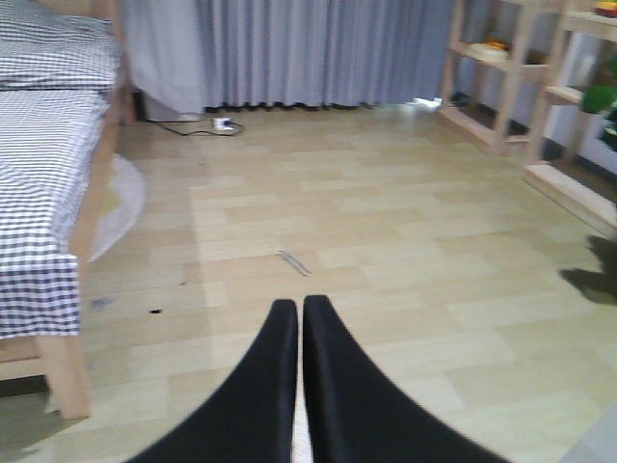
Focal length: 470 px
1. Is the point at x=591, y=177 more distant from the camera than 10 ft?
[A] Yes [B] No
[B] No
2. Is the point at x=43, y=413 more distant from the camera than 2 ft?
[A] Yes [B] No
[A] Yes
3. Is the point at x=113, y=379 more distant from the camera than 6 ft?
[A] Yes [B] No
[B] No
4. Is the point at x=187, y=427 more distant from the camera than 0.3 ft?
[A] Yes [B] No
[B] No
